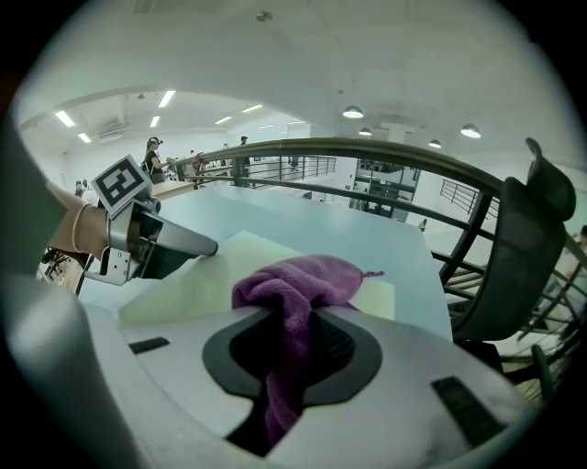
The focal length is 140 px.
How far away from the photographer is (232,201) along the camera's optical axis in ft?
1.89

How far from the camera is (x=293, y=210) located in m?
0.49

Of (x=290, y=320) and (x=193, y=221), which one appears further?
(x=193, y=221)

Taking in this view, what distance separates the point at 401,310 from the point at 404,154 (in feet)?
1.70

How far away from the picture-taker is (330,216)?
1.457ft

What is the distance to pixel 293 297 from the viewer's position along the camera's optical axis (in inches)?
3.56

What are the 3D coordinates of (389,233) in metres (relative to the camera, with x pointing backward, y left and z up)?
(-0.353, -0.270, -0.006)

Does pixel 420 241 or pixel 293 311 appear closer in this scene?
pixel 293 311

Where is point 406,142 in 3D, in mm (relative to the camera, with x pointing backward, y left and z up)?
(-3936, -4327, 3452)

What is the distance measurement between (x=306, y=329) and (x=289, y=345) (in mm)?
19

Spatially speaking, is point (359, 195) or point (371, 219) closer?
point (371, 219)

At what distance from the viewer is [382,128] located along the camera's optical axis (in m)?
4.03

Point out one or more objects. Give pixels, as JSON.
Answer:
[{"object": "board", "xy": [197, 280]}, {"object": "cloth", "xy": [299, 284]}]

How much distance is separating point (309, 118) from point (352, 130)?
221.1 cm

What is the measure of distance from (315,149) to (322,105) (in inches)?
170.32

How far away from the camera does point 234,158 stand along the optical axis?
0.89m

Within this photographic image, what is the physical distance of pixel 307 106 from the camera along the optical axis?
312.3cm

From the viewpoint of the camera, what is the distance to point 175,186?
3.574 feet
